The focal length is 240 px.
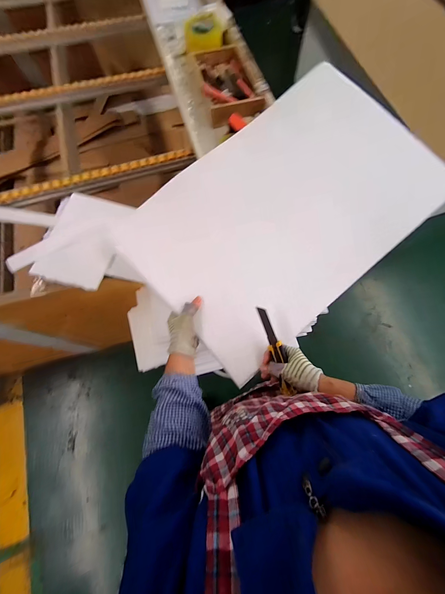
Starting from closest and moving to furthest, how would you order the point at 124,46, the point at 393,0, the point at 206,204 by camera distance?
the point at 206,204 → the point at 393,0 → the point at 124,46

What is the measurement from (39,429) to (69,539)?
52.8cm

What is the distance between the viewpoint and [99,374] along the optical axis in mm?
1394

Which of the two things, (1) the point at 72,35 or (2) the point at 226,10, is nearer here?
(2) the point at 226,10

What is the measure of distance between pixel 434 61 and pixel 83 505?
9.016ft

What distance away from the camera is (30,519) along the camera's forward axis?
3.834 ft

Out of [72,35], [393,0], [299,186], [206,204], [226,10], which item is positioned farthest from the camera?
[393,0]

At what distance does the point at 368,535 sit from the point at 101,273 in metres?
0.659

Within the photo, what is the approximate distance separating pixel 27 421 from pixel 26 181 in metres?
1.398

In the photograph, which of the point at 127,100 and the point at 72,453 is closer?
the point at 72,453

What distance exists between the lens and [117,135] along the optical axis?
5.138 feet

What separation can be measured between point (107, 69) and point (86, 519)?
2.657m

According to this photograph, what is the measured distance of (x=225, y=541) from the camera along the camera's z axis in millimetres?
198

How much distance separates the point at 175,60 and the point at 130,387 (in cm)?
153.0

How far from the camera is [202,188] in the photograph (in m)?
0.698

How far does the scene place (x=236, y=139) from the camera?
648mm

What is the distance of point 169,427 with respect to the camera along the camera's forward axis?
39.3 cm

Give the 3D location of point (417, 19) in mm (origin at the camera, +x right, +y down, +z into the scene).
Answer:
(934, -1330, 1166)

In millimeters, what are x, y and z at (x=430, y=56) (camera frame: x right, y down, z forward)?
(1005, -1160, 1174)

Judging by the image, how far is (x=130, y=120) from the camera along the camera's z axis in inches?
62.95

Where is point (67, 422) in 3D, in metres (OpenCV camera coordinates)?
(-0.840, 0.680, 1.314)

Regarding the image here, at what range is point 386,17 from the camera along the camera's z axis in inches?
48.97

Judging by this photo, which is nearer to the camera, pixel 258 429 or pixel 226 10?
pixel 258 429
